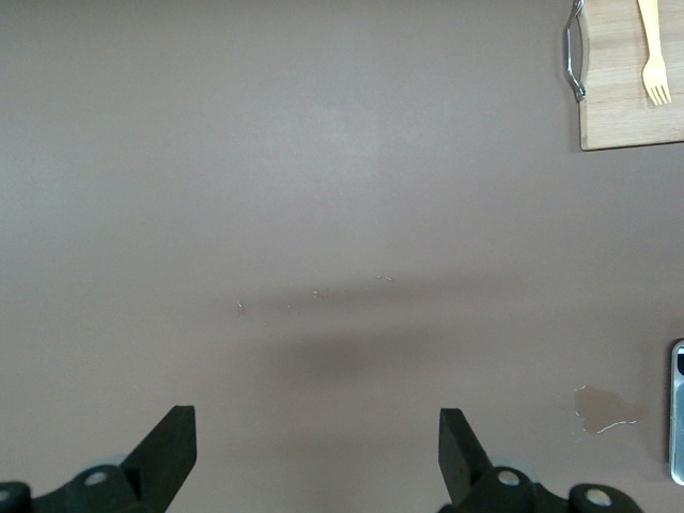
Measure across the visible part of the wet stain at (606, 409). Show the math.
True size ≈ 9.7 cm
Edges: (575, 409), (647, 409)
Size in the image = 647 − 575 = 72 px
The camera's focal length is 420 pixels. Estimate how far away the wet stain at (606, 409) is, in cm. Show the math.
Depth = focal length × true size ÷ size in the image = 420 × 9.7 ÷ 72 = 56.6 cm
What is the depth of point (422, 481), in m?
0.58
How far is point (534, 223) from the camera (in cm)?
53.0
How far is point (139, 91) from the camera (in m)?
0.52
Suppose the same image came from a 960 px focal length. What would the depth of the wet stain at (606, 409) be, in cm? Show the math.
Depth = focal length × true size ÷ size in the image = 960 × 9.7 ÷ 72 = 129.3 cm
